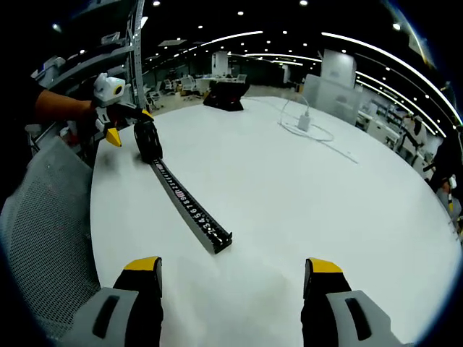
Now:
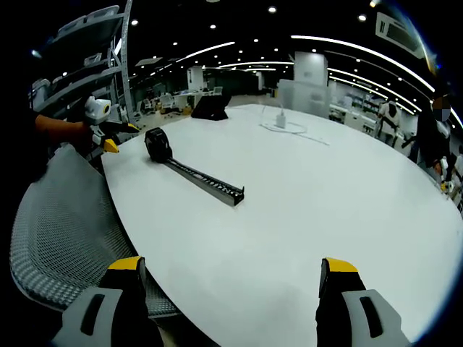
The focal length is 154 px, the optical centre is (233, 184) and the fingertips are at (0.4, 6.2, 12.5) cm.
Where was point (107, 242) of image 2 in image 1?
[76, 247]
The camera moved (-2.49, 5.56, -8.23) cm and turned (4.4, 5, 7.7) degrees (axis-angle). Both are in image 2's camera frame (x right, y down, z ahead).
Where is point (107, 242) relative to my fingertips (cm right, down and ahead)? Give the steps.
Same point in image 1: (76, 247)
Lens distortion: too large to triangulate
Depth ≈ 15.5 cm
Right of the camera ≈ -18.3 cm
Down from the camera ≈ 8.5 cm
From the fingertips = (right, down, depth) - fingertips = (-18.3, 8.5, 15.5) - (0.4, 6.2, 12.5) = (-18.7, 2.3, 3.0) cm
Between the fingers? no
